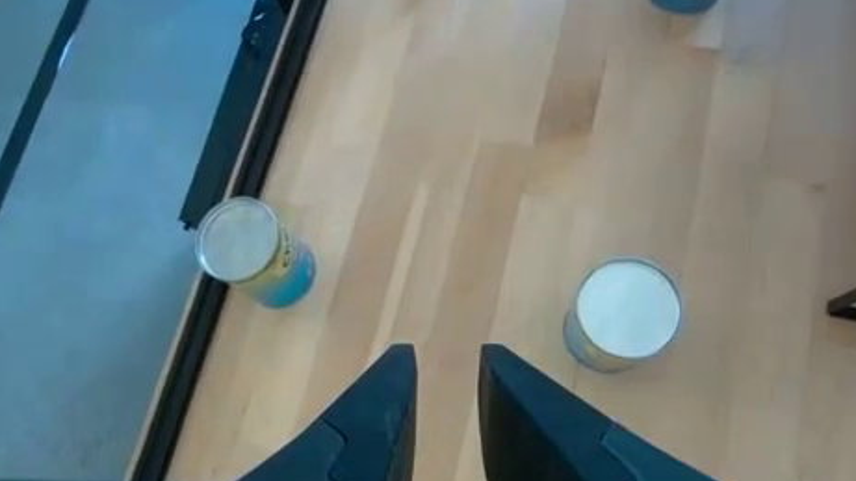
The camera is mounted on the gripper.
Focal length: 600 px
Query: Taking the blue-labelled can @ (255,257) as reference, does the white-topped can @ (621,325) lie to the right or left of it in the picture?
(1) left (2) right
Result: (2) right
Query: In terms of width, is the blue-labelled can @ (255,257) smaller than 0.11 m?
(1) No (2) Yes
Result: (2) Yes
